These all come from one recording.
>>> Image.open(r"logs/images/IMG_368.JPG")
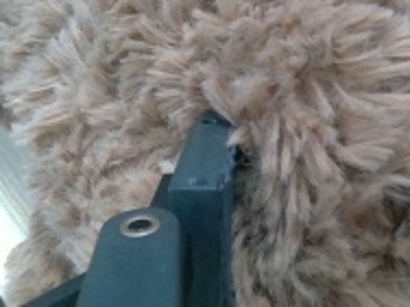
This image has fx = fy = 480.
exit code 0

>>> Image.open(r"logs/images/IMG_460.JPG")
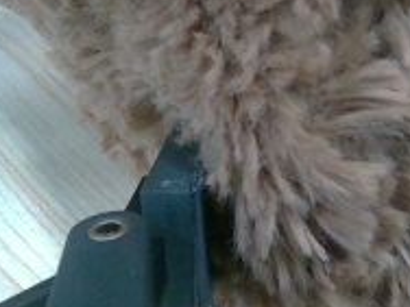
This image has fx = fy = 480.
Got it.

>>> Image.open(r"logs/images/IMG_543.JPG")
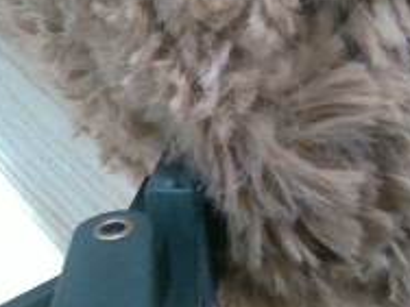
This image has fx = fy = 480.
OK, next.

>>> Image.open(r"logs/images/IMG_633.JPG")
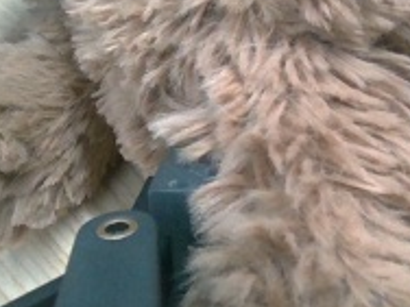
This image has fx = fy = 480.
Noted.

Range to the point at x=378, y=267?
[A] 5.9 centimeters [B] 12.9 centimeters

A

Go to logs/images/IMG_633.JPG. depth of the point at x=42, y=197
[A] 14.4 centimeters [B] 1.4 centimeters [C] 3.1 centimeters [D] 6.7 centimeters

A

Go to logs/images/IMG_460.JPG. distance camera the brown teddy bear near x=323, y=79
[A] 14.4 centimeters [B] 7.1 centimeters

B

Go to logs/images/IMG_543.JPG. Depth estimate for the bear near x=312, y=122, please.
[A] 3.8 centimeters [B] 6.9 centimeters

B

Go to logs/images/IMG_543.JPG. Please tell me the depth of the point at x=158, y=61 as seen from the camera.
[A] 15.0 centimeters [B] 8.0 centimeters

B

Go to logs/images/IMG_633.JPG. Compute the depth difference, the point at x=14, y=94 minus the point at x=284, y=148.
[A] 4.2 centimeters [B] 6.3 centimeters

B

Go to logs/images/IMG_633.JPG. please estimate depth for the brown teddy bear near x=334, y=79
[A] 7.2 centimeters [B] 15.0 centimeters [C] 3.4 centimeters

A

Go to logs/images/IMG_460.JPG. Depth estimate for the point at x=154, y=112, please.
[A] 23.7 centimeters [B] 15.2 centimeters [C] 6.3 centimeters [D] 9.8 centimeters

D

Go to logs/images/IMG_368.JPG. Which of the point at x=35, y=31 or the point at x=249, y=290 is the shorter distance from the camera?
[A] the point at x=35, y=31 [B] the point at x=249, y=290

B

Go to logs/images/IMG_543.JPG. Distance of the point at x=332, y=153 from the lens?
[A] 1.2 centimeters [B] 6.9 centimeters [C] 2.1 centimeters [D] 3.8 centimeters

B

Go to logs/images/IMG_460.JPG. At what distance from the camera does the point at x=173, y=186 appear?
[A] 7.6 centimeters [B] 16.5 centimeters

A

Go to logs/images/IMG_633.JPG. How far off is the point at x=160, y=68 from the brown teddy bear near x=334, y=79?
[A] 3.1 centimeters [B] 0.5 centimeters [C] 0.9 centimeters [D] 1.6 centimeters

A

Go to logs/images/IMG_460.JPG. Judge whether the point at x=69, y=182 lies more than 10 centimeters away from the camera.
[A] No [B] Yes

B

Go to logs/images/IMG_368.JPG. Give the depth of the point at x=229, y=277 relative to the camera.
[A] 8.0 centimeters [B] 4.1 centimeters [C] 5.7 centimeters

A

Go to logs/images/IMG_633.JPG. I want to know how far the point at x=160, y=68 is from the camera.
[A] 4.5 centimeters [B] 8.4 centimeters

B

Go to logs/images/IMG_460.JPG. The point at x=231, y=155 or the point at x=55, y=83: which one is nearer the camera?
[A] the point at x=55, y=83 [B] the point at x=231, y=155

B

